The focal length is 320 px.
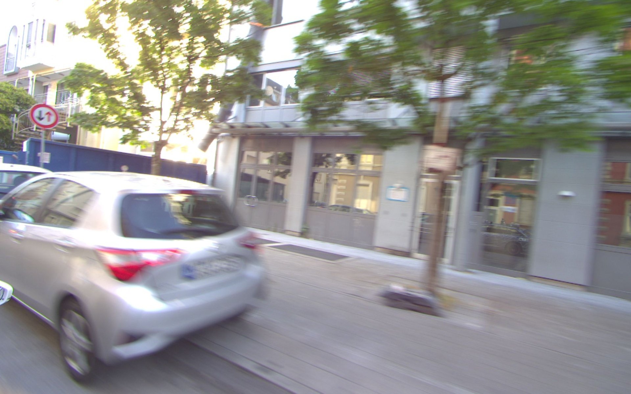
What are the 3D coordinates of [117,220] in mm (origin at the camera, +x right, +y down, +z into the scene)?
(-1537, 110, 2494)

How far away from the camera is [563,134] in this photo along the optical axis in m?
3.80

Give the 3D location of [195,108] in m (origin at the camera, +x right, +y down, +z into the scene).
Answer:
(-3.30, -2.55, 8.83)

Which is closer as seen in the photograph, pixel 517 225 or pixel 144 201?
pixel 144 201

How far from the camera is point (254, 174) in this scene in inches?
503

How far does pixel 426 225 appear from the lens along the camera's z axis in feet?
42.6

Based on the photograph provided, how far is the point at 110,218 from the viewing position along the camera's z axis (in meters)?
2.43

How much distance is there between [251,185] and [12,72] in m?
27.0

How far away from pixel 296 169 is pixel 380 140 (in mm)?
6682

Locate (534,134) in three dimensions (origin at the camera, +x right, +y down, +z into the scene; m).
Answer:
(2.75, -0.87, 4.11)

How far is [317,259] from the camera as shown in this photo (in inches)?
300

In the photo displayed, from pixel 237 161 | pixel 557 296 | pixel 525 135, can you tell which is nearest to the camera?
pixel 525 135

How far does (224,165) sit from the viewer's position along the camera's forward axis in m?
13.4

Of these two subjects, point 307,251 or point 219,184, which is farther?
point 219,184

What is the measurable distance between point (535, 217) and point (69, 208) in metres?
9.23

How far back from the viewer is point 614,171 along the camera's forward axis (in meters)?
10.4

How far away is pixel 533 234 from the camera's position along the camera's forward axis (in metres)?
8.05

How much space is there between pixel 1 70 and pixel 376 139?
37346 millimetres

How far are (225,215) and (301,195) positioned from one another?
811cm

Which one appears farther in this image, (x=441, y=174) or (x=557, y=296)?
(x=557, y=296)

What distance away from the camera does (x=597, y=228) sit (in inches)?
292

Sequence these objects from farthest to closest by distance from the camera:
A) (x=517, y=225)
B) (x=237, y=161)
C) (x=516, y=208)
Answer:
(x=237, y=161)
(x=517, y=225)
(x=516, y=208)

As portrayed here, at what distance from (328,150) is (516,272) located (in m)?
6.50
